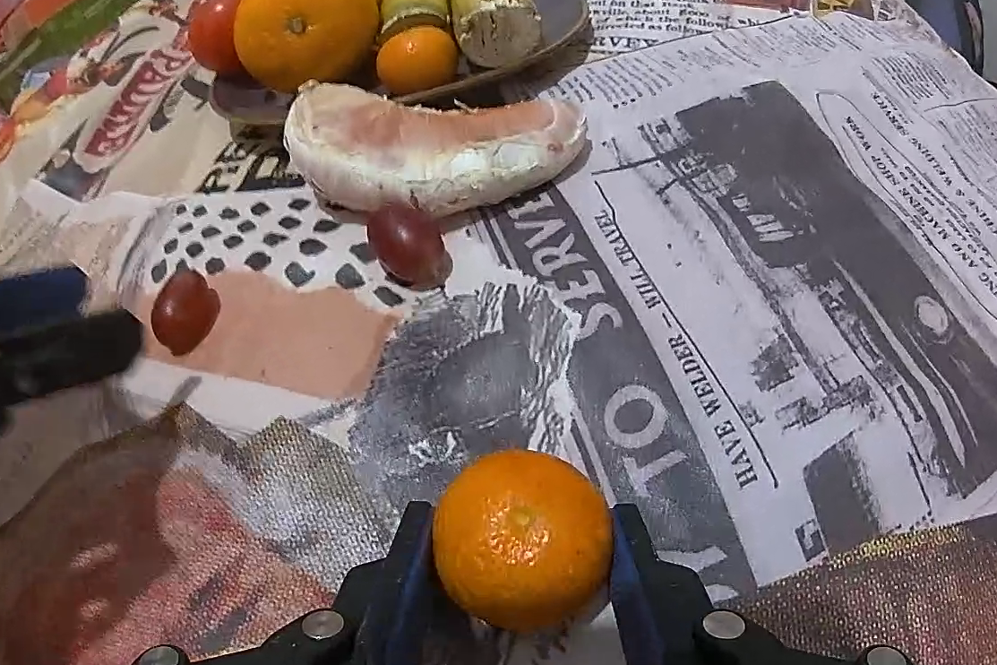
Is the small orange @ <520, 522> too broad to fit between fingers with a 2 cm opening? (Y/N) Y
Relative to the dark plate @ <242, 102>, is the small orange @ <520, 522> up or down in the image? Down
What horizontal direction, left or right, takes the small orange @ <520, 522> to the dark plate @ <242, 102> in this picture? Left
depth check: moving the small orange @ <520, 522> to the dark plate @ <242, 102>, does it go closer to the camera or farther from it? Farther
